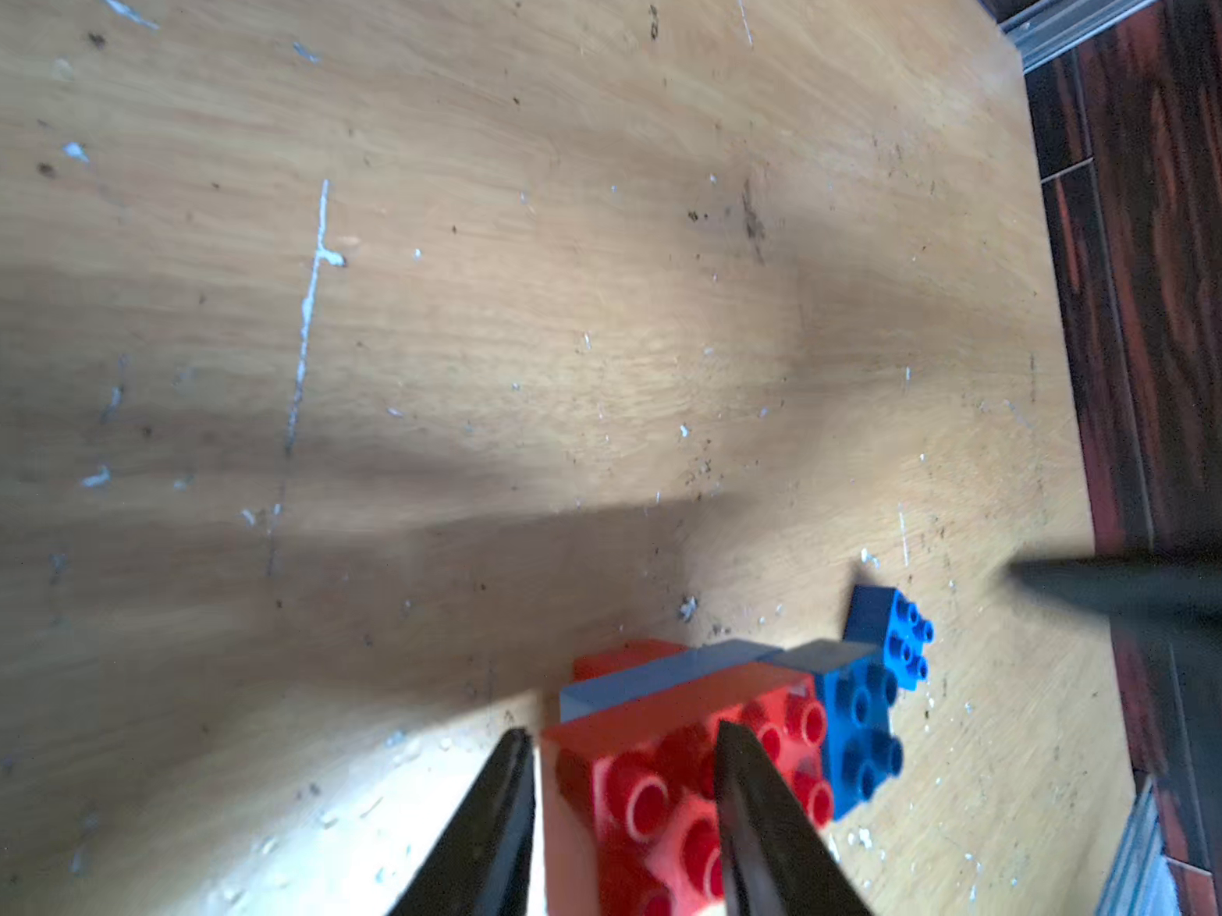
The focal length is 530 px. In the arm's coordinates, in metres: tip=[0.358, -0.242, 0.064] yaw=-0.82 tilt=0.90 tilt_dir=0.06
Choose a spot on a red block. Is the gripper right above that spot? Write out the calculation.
Red block: pixel (632, 765)
Going straight down, the gripper lands at: (615, 750)
Offset right in the image: about -0.003 m
Offset up in the image: about 0.000 m
Image right, in the arm's axes = (cos(yaw), sin(yaw)) = (cos(-0.82), sin(-0.82)) = (0.682, -0.731)
Image up, in the arm's axes = (-sin(yaw), cos(yaw)) = (0.731, 0.682)
Move = offset right * image right + offset up * image up = -0.003 * (0.682, -0.731) + 0.000 * (0.731, 0.682) = (-0.002, 0.002) m
New position = tip + move = (0.358, -0.242) + (-0.002, 0.002) = (0.356, -0.240) m
Distance to move = sqrt((-0.002)^2 + 0.002^2) = 0.003 m
Lined up (within 0.02 m)? 0.003 < 0.02, so yes
